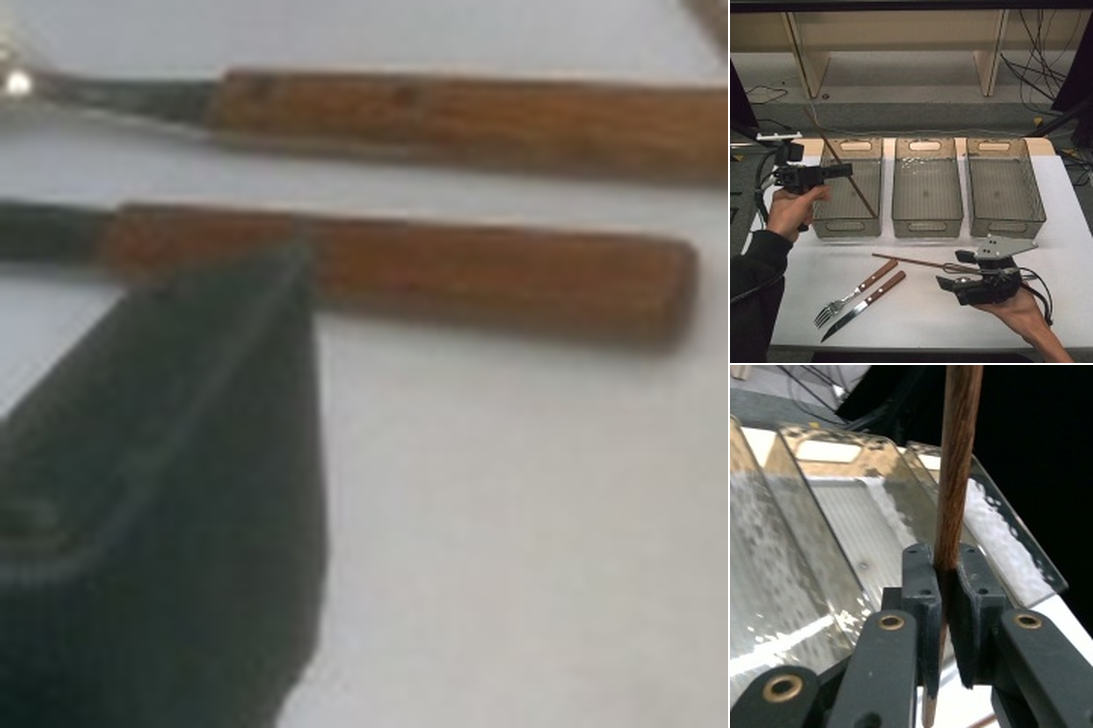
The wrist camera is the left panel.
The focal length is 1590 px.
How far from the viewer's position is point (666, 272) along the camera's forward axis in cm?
22.5

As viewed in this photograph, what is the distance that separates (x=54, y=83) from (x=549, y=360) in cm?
11.6

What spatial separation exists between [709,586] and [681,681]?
14mm

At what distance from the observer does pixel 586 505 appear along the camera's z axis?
22.0cm

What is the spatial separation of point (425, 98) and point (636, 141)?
3.9 centimetres

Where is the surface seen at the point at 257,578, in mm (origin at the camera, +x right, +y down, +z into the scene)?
(-5, 12, 92)

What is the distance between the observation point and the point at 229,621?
0.286 feet

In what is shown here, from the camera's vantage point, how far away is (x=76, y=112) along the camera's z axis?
0.973ft

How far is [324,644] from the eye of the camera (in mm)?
219

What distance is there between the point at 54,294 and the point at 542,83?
0.287 feet

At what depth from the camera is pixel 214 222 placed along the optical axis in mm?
261

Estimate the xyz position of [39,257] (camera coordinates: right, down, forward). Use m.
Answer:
(-0.051, -0.018, 0.275)

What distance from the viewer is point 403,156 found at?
0.269 meters

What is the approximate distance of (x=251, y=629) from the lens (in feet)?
0.297

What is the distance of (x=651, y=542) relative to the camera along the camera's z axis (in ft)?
0.698

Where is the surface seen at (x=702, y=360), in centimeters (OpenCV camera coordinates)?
(5.0, 0.0, 22.8)
